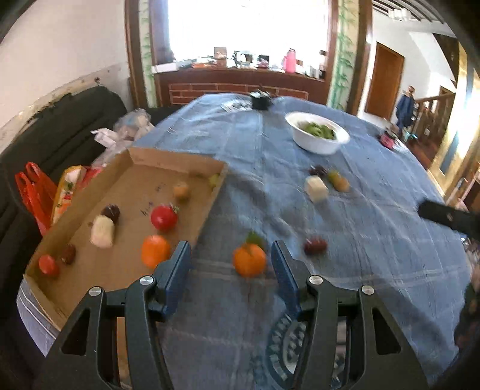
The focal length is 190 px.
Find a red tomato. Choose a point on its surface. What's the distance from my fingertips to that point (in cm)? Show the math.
Where the fingertips would meet: at (230, 245), depth ≈ 13.1 cm
Red tomato: at (164, 217), depth ≈ 20.9 cm
Ahead = object depth - fingertip depth = 20.9 - 13.1 = 7.8 cm
Right of the fingertips ≈ -7.9 cm
Down from the fingertips ≈ -1.0 cm
Total distance = sqrt(ahead^2 + right^2 + down^2) = sqrt(7.8^2 + (-7.9)^2 + (-1.0)^2) = 11.1 cm
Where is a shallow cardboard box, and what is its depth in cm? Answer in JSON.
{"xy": [139, 180], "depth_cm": 29.3}
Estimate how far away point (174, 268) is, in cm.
8.7
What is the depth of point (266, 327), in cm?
14.4
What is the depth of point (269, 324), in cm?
14.7
